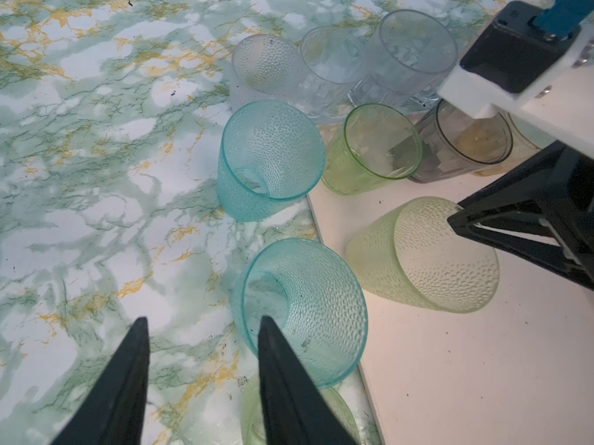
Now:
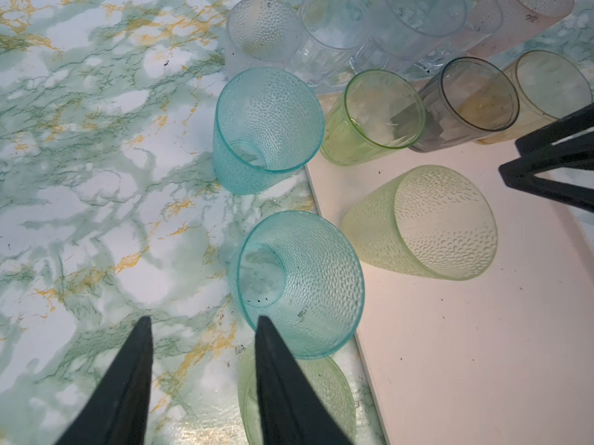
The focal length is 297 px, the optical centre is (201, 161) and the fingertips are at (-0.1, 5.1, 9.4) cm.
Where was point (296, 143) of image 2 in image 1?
[298, 172]
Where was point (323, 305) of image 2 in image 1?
[327, 335]
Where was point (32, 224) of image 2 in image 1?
[38, 247]
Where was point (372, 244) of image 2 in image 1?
[374, 273]
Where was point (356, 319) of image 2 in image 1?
[360, 348]
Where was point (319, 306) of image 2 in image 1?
[322, 336]
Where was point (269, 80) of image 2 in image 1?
[272, 112]
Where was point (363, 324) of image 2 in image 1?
[367, 357]
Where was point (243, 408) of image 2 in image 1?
[246, 443]
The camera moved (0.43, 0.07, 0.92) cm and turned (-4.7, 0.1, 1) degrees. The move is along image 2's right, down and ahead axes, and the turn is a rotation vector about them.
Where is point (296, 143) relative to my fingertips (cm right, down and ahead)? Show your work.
Match in image 1: (298, 172)
Lens distortion: small
Corrected for the turn = (298, 172) rotated by (4.7, -0.1, -1) degrees = (297, 146)
Disparity in y = 146 - 143 = 3 px, too small to triangulate
Depth ~ 25.4 cm
Right of the camera = (x - centre x) * depth / focal length = (296 - 201) * 25.4 / 297 = 8.1 cm
Down from the camera = (y - centre y) * depth / focal length = (143 - 161) * 25.4 / 297 = -1.5 cm
Offset = (right, down, depth) - fingertips = (8.1, -1.5, 25.4) - (-0.1, 5.1, 9.4) = (8.2, -6.6, 16.0) cm
Would the fingertips close on that exact spot? no
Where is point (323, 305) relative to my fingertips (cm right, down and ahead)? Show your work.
Match in image 1: (327, 335)
Lens distortion: small
Corrected for the turn = (327, 335) rotated by (4.7, -0.1, -1) degrees = (324, 302)
Disparity in y = 302 - 305 = -3 px, too small to triangulate
Depth ~ 21.5 cm
Right of the camera ~ 8.8 cm
Down from the camera ~ 9.8 cm
Offset = (right, down, depth) - fingertips = (8.8, 9.8, 21.5) - (-0.1, 5.1, 9.4) = (8.9, 4.7, 12.1) cm
Would the fingertips close on that exact spot? no
